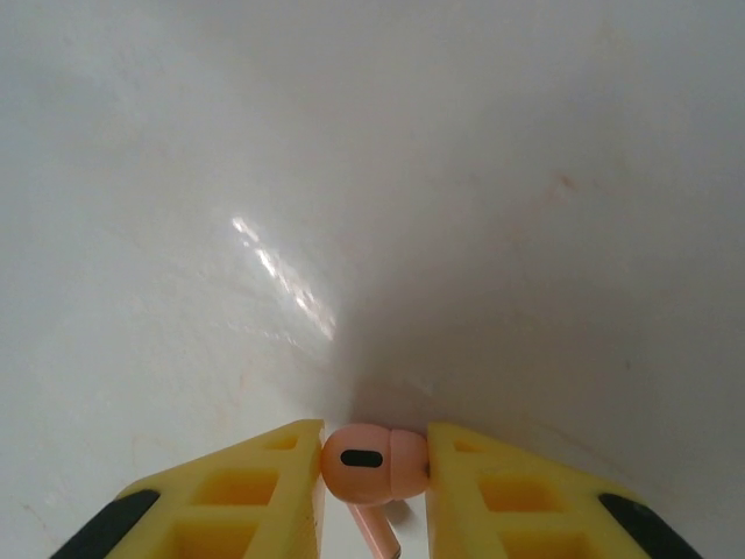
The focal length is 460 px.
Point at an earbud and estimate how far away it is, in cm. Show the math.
Position in the image: (374, 465)
Edge pixels: (331, 491), (421, 491)
Span in pixels = 421 - 331 = 90 px
Actual span: about 1.7 cm
Distance from the camera = focal length * actual span / span in pixels = 460 * 1.7 / 90 = 8.7 cm
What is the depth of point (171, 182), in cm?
9.6
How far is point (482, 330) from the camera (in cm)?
8.4
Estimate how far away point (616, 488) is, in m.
0.065
